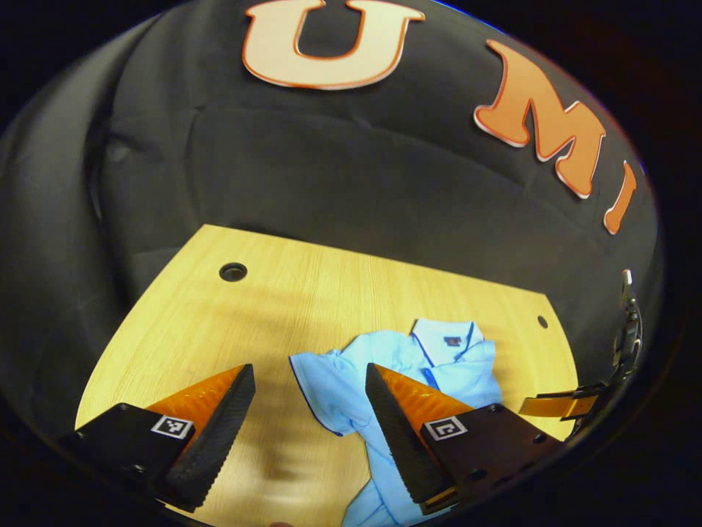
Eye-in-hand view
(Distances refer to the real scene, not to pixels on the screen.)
The distance from the spot at (170, 355) to the spot at (138, 195) is three hundred ninety-five millimetres.
The camera depth at the spot at (197, 419) is sixty-four millimetres.
The spot at (238, 127) sits three hundred thirty-one millimetres from the camera.
The depth of the spot at (385, 325) is four hundred four millimetres.
